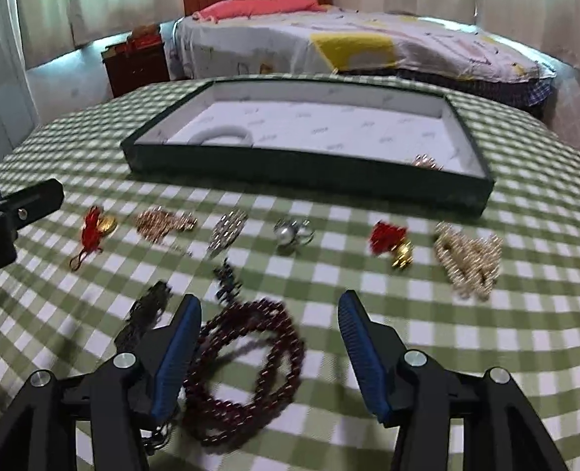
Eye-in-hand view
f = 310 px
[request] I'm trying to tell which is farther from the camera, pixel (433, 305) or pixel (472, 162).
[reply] pixel (472, 162)
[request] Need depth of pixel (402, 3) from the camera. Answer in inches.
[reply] 61.1in
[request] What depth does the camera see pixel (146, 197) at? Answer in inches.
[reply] 9.6in
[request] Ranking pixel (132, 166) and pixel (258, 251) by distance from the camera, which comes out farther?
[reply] pixel (132, 166)
